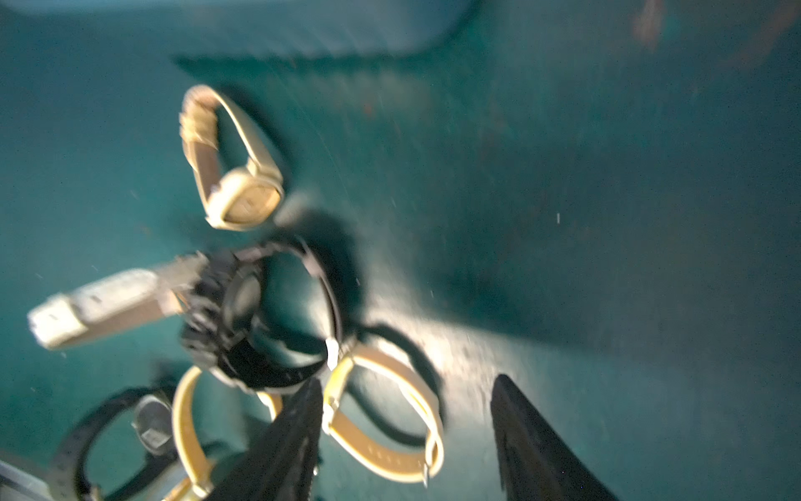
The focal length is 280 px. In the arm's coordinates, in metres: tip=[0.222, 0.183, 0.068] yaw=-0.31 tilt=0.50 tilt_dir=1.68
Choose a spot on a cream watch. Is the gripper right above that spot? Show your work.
Cream watch: at (240, 197)
Spot straight below the gripper: (424, 338)
Gap right in the picture ≈ -0.093 m
Gap up in the picture ≈ 0.071 m
Picture right, in the arm's axes = (cos(yaw), sin(yaw)) = (cos(-0.31), sin(-0.31)) = (0.952, -0.305)
Picture up, in the arm's axes = (-sin(yaw), cos(yaw)) = (0.305, 0.952)
Move = gap right × picture right + gap up × picture up = -0.093 × (0.952, -0.305) + 0.071 × (0.305, 0.952) = (-0.067, 0.096) m
New position = tip + move = (0.222, 0.183) + (-0.067, 0.096) = (0.155, 0.279) m
Distance to move = √((-0.067)² + 0.096²) = 0.117 m
Lined up (within 0.02 m)? 0.117 ≥ 0.02, so no
